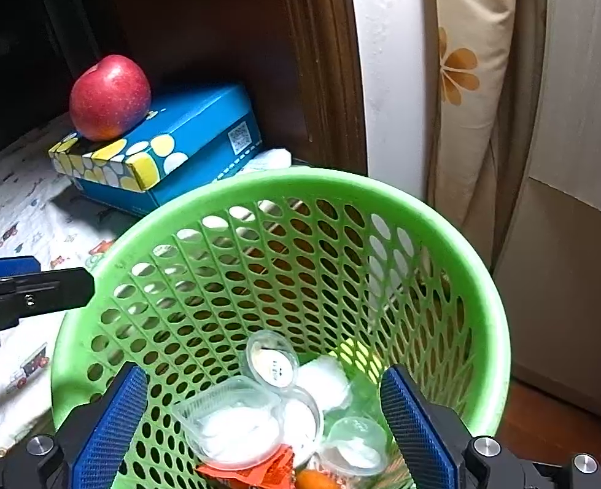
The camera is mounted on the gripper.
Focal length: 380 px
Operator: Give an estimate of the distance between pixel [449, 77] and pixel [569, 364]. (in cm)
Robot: 58.0 cm
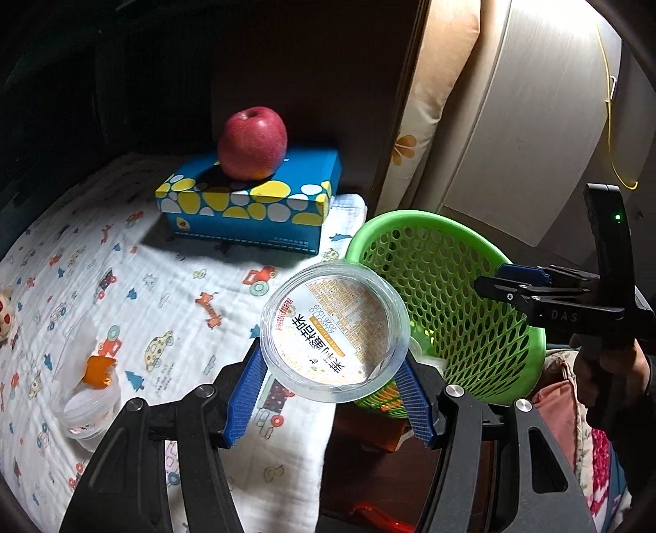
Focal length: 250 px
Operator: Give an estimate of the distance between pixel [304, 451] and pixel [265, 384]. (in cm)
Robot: 7.1 cm
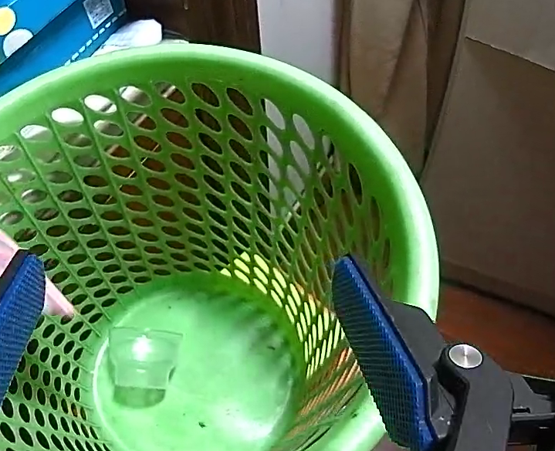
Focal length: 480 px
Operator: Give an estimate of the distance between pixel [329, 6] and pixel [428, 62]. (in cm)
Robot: 24.8 cm
